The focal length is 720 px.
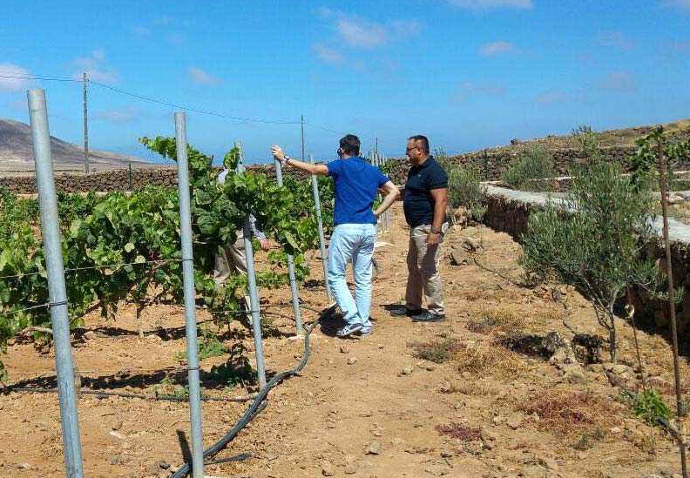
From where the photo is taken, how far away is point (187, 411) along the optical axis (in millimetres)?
4580

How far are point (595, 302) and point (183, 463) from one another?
10.8 feet

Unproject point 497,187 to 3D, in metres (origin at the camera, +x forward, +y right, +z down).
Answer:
(16.92, 3.57, -1.21)

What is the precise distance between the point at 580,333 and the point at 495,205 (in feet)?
28.3

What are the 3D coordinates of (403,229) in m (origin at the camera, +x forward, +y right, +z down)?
(15.97, 1.30, -0.22)

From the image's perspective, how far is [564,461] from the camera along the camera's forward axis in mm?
3827

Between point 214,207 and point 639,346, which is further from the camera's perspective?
point 639,346

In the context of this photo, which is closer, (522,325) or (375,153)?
(522,325)

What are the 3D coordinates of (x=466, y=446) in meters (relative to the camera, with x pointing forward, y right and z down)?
(4.06, 0.68, 1.15)

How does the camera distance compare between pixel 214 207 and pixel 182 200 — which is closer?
pixel 182 200

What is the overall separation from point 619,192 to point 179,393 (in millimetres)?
3370

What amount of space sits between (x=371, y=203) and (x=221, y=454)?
9.50ft

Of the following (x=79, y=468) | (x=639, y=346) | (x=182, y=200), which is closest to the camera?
(x=79, y=468)

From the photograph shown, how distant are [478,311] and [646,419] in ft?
10.1

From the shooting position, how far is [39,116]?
2354mm

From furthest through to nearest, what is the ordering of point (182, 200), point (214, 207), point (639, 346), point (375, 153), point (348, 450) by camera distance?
point (375, 153), point (639, 346), point (214, 207), point (348, 450), point (182, 200)

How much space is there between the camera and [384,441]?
4174mm

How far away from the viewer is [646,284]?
5.30m

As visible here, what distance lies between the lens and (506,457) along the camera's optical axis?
3.90m

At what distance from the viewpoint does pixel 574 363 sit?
5375mm

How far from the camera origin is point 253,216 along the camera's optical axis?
203 inches

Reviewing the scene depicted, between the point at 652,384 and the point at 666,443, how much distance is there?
1.03 metres

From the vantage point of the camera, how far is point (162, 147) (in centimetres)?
508
